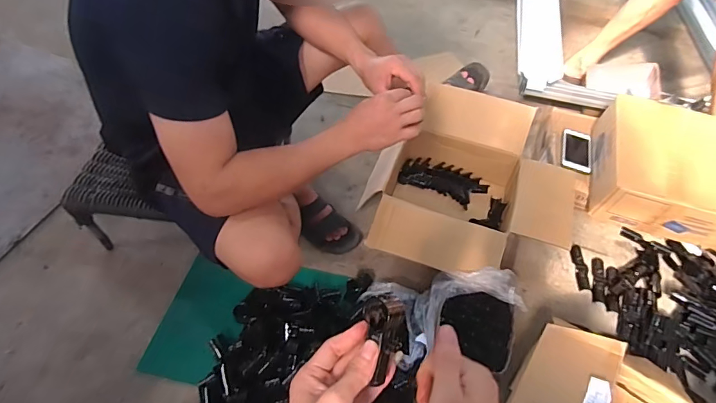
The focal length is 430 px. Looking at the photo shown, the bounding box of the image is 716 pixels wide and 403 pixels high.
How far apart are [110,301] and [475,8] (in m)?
1.91

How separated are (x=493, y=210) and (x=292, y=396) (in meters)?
0.91

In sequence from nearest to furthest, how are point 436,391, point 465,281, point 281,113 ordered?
point 436,391
point 465,281
point 281,113

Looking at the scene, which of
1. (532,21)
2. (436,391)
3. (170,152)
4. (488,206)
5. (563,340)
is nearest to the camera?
(436,391)

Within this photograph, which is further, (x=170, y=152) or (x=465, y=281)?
(x=465, y=281)

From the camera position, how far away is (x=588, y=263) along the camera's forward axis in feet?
3.60

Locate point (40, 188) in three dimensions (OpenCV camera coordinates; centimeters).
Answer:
(-82.3, -3.2, 111.3)

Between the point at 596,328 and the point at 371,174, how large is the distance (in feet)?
2.24

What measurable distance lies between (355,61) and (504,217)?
22.67 inches

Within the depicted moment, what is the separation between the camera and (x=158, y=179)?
32.02 inches

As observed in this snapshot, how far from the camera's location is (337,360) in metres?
0.42

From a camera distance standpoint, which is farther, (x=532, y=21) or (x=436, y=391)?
(x=532, y=21)

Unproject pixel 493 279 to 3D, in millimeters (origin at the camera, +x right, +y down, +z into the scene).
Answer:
(293, 168, 926)

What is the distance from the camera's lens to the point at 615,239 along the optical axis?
116.7 centimetres

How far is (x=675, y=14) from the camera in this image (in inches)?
68.84

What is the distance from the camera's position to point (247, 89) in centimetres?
87.0

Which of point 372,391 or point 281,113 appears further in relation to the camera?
point 281,113

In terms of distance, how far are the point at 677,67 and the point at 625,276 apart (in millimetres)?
1149

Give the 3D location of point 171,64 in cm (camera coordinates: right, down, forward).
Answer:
(-29.0, -21.3, 66.8)

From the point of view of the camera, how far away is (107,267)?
100.7cm

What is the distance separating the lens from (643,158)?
1.01 meters

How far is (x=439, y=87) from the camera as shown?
1200mm

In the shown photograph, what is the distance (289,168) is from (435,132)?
2.137 feet
